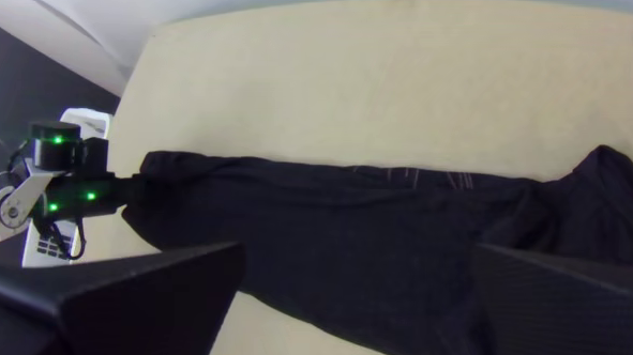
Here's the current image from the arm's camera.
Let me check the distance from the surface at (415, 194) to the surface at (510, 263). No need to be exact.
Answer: 262 mm or so.
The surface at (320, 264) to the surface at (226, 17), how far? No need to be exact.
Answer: The distance is about 468 mm.
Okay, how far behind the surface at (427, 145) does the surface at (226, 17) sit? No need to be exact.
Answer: About 244 mm further away.
